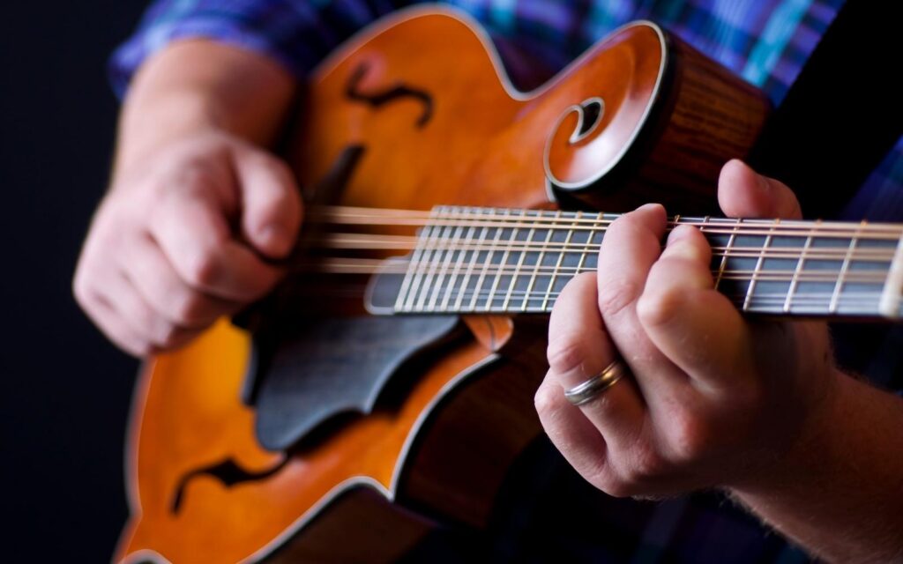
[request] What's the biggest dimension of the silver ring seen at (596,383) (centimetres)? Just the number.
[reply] 2.2
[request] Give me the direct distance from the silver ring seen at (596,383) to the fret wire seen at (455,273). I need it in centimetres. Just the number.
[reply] 10.4
